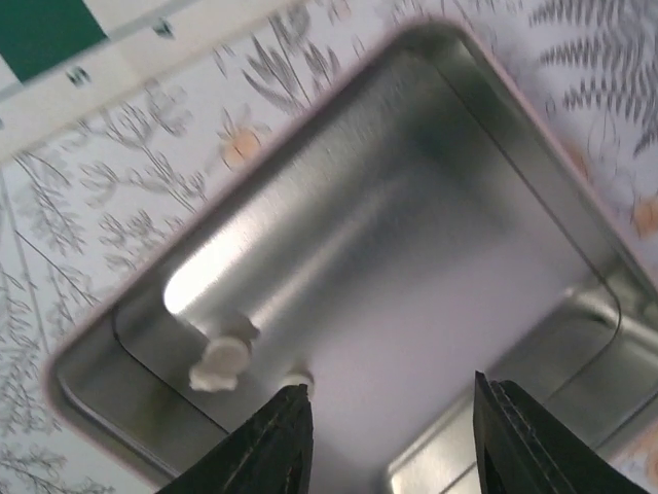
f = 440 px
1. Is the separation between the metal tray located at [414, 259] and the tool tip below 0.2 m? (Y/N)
Y.
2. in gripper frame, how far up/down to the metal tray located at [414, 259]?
0.020 m down.
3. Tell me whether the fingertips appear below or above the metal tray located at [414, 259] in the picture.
Below.
